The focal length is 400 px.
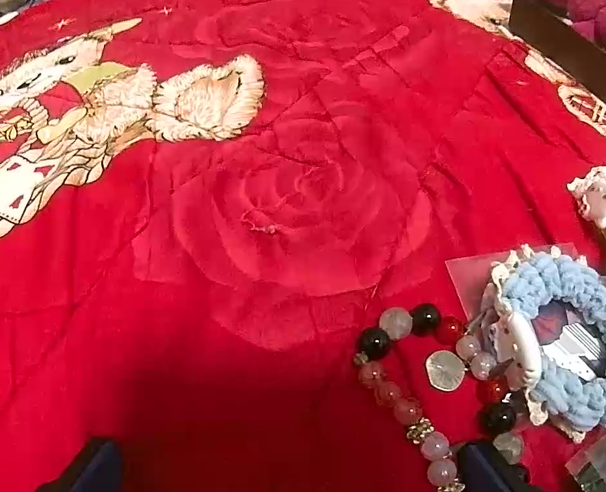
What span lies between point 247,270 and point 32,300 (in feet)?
0.255

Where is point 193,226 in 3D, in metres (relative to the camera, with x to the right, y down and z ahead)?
(-0.038, -0.008, 0.136)

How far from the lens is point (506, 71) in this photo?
23.3 cm

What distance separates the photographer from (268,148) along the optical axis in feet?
0.541

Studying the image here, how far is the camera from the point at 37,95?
0.716 feet

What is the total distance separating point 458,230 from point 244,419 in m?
0.099

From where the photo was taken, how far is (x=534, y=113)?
0.654 feet

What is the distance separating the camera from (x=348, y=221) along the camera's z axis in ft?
0.457

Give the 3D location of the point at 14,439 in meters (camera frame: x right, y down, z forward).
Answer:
(-0.088, 0.054, 0.086)

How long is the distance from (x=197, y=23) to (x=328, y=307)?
272 mm

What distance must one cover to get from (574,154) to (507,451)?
6.70 inches

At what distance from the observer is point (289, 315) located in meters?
0.115

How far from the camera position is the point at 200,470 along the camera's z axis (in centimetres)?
8.7

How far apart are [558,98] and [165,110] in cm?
24.4

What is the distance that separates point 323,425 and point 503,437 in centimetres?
5.2

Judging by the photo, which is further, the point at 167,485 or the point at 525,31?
the point at 525,31

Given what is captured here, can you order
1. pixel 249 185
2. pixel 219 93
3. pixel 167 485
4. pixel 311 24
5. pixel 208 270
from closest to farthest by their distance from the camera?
1. pixel 167 485
2. pixel 208 270
3. pixel 249 185
4. pixel 219 93
5. pixel 311 24

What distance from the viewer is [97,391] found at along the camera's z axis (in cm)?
9.8

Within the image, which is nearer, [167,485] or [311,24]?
[167,485]

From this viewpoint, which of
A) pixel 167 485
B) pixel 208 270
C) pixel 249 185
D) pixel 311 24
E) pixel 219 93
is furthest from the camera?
pixel 311 24

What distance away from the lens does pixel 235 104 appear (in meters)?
0.189

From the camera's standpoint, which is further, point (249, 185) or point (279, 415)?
point (249, 185)

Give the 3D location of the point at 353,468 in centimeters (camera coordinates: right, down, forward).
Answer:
(1.3, 5.5, 8.8)
